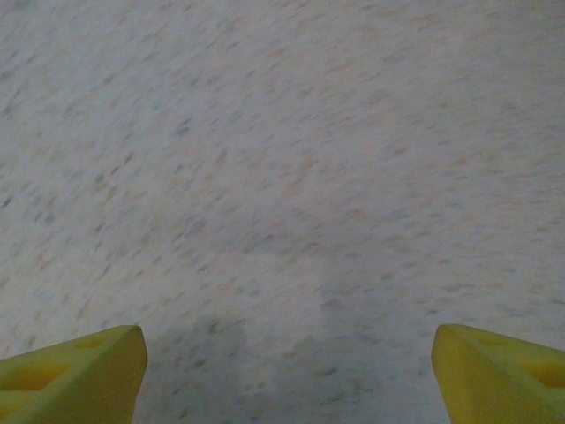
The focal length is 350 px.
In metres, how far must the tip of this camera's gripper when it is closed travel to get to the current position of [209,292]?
0.057

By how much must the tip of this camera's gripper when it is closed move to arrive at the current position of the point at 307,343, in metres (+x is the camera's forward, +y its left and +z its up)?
(0.049, -0.008, -0.018)

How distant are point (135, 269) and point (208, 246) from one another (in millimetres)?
30

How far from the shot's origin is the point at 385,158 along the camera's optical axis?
0.181 metres

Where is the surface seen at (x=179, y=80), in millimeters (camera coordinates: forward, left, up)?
(172, 52, 67)

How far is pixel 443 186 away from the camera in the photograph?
0.182m

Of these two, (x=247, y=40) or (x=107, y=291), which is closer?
(x=107, y=291)

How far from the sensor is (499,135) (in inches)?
8.00

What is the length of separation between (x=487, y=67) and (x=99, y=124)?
233 mm

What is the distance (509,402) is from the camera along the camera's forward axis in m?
0.063

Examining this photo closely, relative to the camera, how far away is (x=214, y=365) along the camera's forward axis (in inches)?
5.19

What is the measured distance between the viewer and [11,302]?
125 millimetres

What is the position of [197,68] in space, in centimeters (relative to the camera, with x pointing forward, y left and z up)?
(17.6, 4.4, 7.5)

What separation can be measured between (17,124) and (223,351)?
0.131m

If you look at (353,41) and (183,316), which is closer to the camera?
(183,316)

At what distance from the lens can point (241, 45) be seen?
0.187m

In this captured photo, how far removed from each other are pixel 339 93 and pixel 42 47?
14.8 centimetres

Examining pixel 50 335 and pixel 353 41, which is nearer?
pixel 50 335

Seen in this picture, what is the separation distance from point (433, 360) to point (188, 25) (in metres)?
0.192

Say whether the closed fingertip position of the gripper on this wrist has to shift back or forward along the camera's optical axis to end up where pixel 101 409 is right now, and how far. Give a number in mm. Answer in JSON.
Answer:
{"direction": "back", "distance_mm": 20}

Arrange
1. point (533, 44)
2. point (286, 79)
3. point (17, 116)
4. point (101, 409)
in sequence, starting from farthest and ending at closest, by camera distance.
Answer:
1. point (533, 44)
2. point (286, 79)
3. point (17, 116)
4. point (101, 409)

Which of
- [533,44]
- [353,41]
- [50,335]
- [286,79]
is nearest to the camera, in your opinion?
[50,335]

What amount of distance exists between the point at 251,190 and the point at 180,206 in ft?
0.106

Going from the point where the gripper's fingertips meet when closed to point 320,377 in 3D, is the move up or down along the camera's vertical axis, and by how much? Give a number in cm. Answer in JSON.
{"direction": "down", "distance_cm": 3.0}

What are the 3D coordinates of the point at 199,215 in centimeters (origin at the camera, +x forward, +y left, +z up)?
(15.1, 3.7, 0.0)

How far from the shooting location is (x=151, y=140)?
158 millimetres

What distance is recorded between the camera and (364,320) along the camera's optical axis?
150 mm
